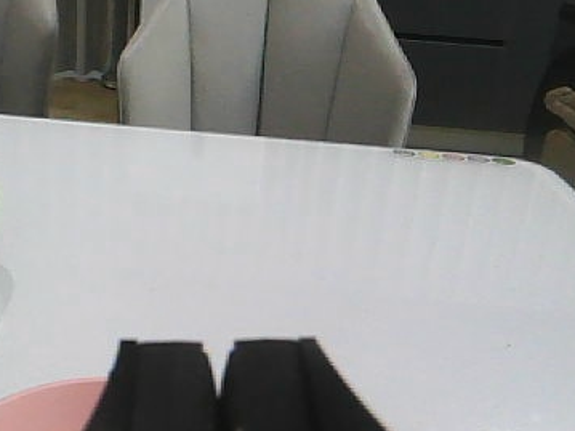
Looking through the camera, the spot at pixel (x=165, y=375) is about 10 centimetres away.
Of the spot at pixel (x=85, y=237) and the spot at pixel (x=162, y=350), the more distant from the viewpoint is the spot at pixel (x=85, y=237).
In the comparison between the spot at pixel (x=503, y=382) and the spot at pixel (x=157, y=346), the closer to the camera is the spot at pixel (x=157, y=346).
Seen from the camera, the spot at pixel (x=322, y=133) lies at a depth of 136 centimetres.
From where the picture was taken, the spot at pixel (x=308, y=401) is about 10 centimetres away.
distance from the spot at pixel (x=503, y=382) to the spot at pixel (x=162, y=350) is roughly 45 centimetres
